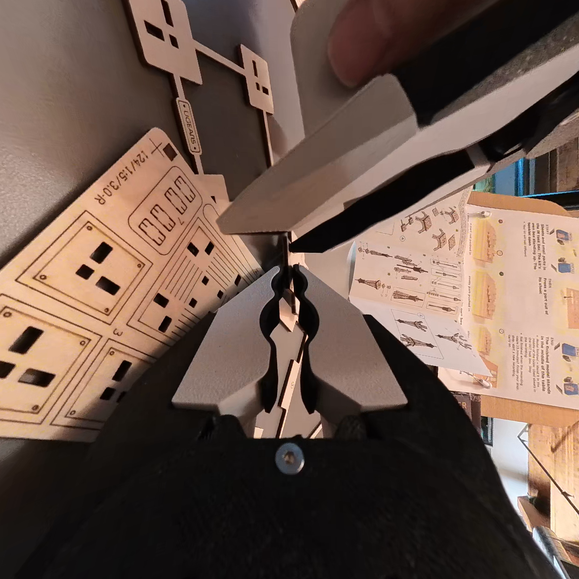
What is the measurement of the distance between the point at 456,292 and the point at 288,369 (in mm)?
290

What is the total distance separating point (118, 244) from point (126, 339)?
0.098ft

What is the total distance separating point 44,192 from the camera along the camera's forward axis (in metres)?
0.062

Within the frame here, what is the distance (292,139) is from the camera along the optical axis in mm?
175

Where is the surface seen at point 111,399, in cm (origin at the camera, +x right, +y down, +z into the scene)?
(-5.4, 3.4, 7.4)

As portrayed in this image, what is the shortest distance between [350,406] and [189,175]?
0.099 meters

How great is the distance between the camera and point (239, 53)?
12.2 centimetres

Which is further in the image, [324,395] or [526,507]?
[526,507]

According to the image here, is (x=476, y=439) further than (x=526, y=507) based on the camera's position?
No

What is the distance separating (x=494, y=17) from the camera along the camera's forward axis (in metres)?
0.045

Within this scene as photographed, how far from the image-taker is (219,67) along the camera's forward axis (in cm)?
11.1

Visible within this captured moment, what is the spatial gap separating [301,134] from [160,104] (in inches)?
4.88

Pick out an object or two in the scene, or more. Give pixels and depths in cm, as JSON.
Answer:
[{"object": "printed instruction leaflet", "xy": [469, 297], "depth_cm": 36.2}]

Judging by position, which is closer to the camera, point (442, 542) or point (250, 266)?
point (442, 542)

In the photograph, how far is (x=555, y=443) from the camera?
13.948ft

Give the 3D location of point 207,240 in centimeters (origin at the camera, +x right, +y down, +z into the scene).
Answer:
(-3.5, -2.1, 10.4)

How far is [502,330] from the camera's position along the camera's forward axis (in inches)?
13.96

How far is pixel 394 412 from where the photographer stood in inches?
2.46
